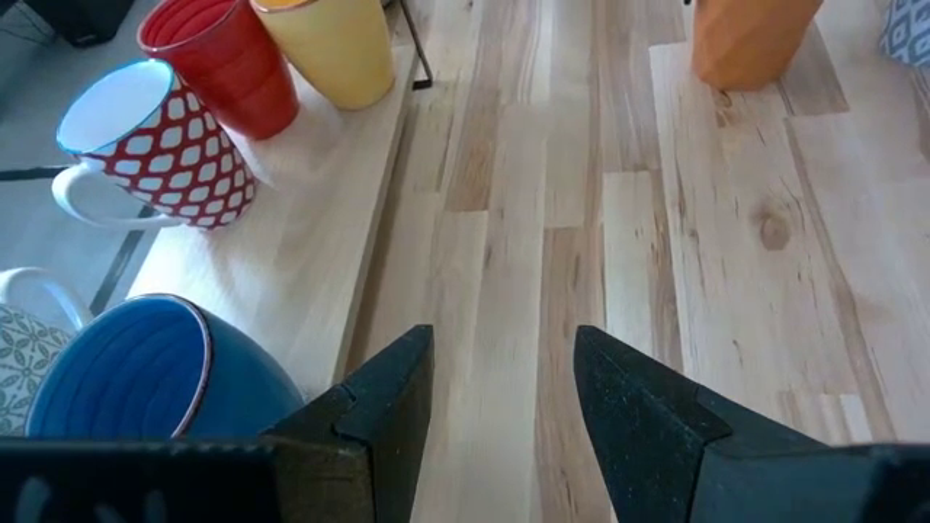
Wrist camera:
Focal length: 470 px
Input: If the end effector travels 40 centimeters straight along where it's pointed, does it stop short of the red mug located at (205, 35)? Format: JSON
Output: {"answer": false}
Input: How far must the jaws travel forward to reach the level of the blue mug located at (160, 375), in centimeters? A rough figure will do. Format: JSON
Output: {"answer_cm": 11}
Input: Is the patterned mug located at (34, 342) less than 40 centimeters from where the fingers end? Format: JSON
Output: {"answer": true}
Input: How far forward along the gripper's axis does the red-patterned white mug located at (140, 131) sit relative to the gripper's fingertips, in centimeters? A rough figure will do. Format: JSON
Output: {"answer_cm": 20}
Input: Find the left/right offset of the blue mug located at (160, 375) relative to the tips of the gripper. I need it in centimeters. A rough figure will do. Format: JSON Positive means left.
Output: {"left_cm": 17}
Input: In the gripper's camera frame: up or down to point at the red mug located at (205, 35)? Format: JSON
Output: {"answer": "up"}
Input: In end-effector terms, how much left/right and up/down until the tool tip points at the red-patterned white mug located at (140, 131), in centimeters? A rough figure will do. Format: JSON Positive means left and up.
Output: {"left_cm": 21, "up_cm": 4}
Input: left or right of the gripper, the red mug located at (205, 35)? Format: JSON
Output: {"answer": "left"}
